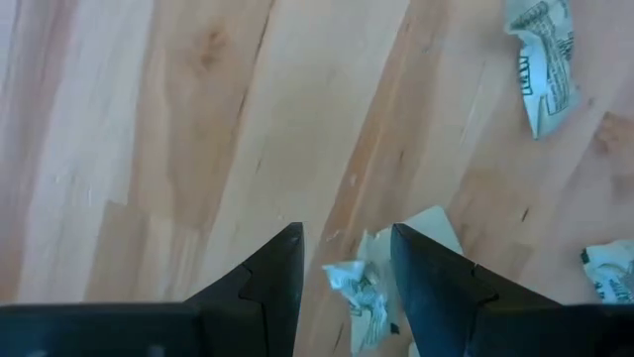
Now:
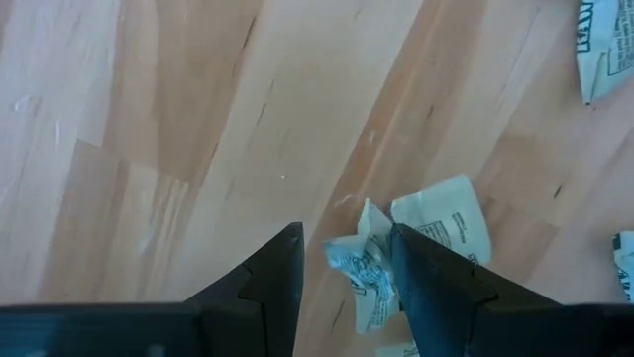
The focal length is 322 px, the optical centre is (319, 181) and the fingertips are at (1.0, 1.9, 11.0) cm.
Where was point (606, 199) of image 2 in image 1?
[571, 219]
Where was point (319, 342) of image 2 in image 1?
out of view
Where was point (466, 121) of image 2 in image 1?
[433, 161]
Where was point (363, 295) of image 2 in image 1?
[358, 316]
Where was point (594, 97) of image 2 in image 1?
[541, 134]
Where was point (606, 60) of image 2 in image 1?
[545, 103]
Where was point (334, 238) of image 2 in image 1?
[334, 262]
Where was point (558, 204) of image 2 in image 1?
[527, 227]
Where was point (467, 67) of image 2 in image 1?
[428, 116]
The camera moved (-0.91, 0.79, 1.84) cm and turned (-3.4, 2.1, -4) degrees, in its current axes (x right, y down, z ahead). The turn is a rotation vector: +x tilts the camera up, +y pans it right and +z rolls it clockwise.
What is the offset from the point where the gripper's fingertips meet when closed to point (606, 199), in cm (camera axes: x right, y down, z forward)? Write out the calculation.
In image 1: (571, 219)
Lens distortion: small
Corrected for the turn = (571, 219) rotated by (3.4, -2.1, 4) degrees = (548, 215)
Shift in x = 548 - 606 = -58 px
Pixels from centre = 548 - 319 = 229 px
Depth = (focal length × move right - pixels from centre × move ahead) / shift = (322 × (-0.91) - 229 × 1.84) / (-58) = (-293.02 - 421.36) / (-58) = -714.38 / (-58) = 12.3 cm
Right of the camera = (x - centre x) × depth / focal length = (606 - 319) × 12.3 / 322 = 11.0 cm
Down from the camera = (y - centre y) × depth / focal length = (199 - 181) × 12.3 / 322 = 0.7 cm
From the fingertips = (right, down, depth) - fingertips = (11.0, 0.7, 12.3) - (1.0, 1.9, 11.0) = (10.0, -1.2, 1.3) cm
Between the fingers? no
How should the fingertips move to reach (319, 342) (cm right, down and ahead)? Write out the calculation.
In image 1: out of view, so can't triangulate
Depth by eye ≈ 13.5 cm
Right of the camera = (x - centre x) × depth / focal length = (319 - 319) × 13.5 / 322 = 0.0 cm
Down from the camera = (y - centre y) × depth / focal length = (342 - 181) × 13.5 / 322 = 6.8 cm
From the fingertips = (right, down, depth) - fingertips = (0.0, 6.8, 13.5) - (1.0, 1.9, 11.0) = (-1.0, 4.9, 2.5) cm
Between the fingers? no
